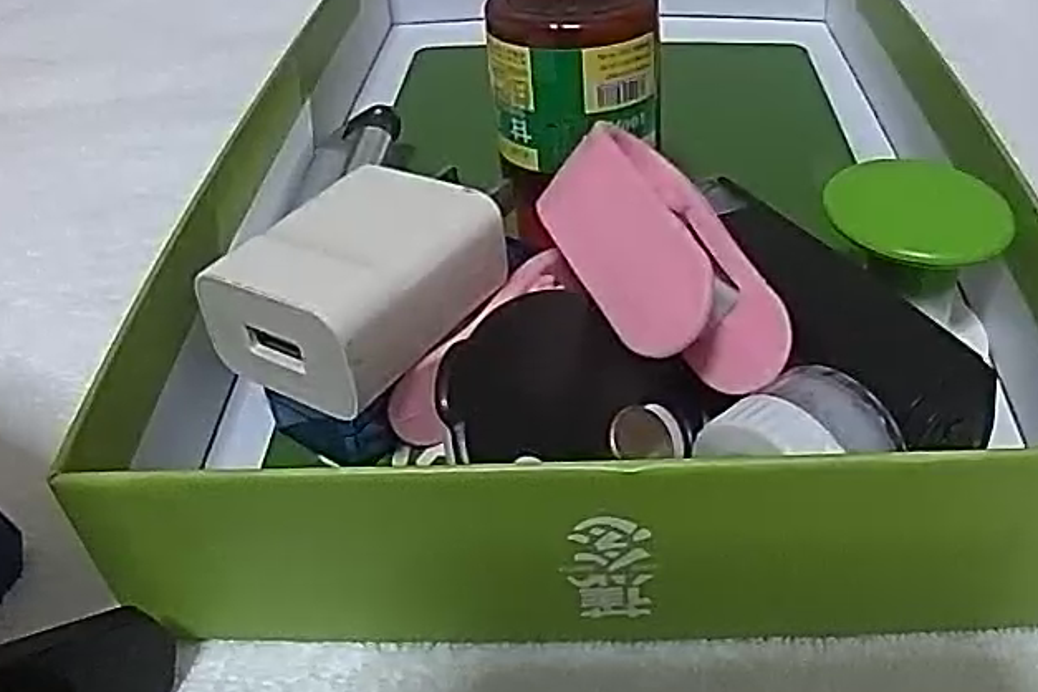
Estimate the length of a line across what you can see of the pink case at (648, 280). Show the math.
Physical size ≈ 2.2 cm
Endpoints: (603, 314), (724, 225)
Apparent size = √((724 − 603)² + (314 − 225)²) = 150 px
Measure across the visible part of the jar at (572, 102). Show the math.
Physical size ≈ 2.9 cm
Endpoints: (494, 106), (660, 99)
Apparent size = √((660 − 494)² + (106 − 99)²) = 166 px
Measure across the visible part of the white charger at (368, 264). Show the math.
Physical size ≈ 4.5 cm
Endpoints: (246, 380), (452, 186)
Apparent size = √((452 − 246)² + (380 − 186)²) = 283 px
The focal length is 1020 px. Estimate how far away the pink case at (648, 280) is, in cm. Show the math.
Depth = focal length × physical size ÷ apparent size = 1020 × 2.2 ÷ 150 = 15.0 cm
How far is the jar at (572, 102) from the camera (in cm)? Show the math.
Depth = focal length × physical size ÷ apparent size = 1020 × 2.9 ÷ 166 = 17.8 cm
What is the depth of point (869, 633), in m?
0.137
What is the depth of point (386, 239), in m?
0.149
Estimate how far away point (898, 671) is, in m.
0.133
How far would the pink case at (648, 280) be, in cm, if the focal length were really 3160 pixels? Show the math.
Depth = focal length × physical size ÷ apparent size = 3160 × 2.2 ÷ 150 = 46.3 cm
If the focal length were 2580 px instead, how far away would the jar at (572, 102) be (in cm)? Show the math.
Depth = focal length × physical size ÷ apparent size = 2580 × 2.9 ÷ 166 = 45.1 cm
